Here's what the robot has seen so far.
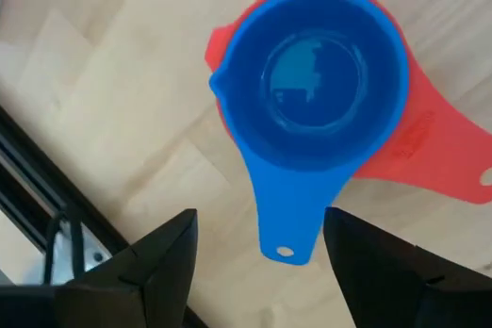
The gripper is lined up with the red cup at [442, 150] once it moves 79 mm to the right and 20 mm up.
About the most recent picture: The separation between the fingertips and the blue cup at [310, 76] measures 87 mm.
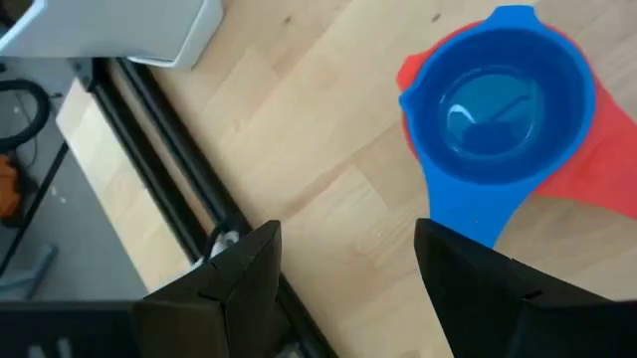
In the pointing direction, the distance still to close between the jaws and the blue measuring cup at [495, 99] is 91 mm.
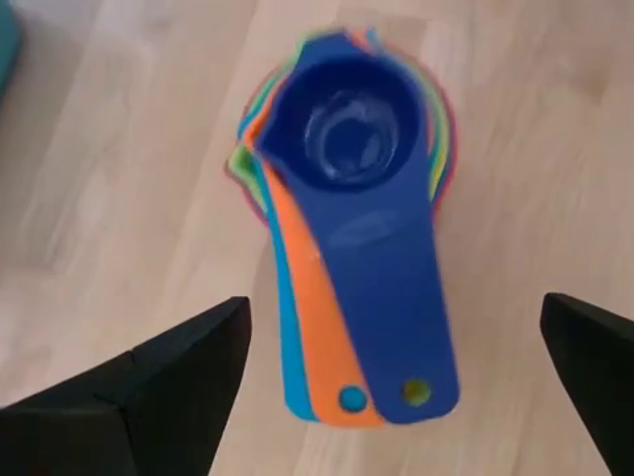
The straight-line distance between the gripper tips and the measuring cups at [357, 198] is 46 mm.
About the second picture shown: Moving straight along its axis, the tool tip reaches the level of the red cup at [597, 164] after 42 mm.
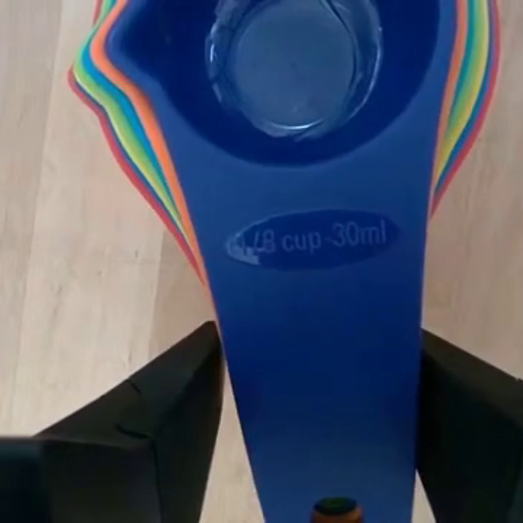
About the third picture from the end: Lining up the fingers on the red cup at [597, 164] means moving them 115 mm to the right and 14 mm up.
